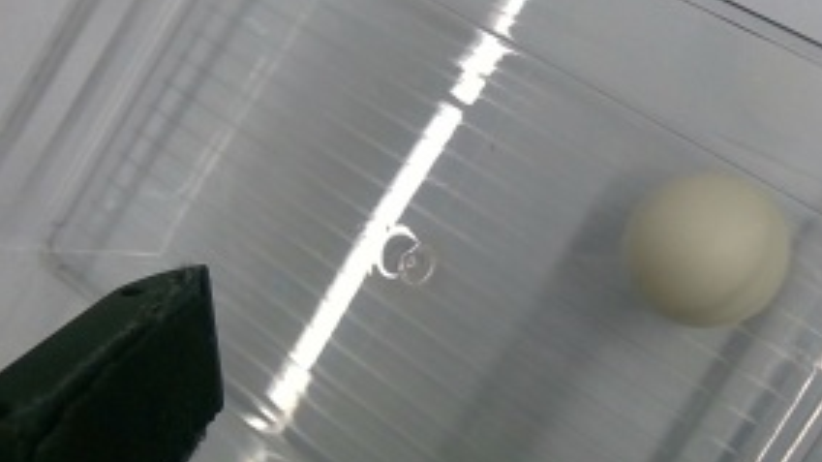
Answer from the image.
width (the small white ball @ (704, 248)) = 2 in
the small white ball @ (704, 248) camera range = 7 in
